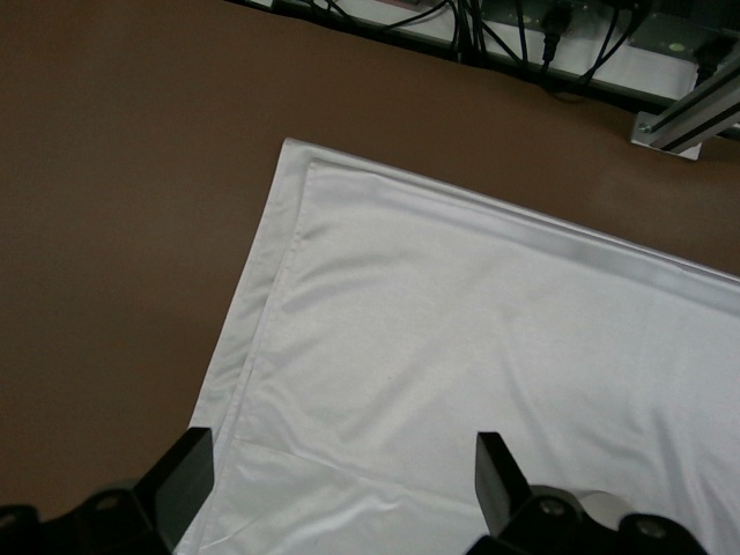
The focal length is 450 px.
[request] is the cloth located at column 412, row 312 more right than the gripper fingers
Reply YES or NO.
[reply] YES
[request] Would the hand remain short of the cloth following a 30 centimetres forward move along its axis? Reply YES or NO.
[reply] YES
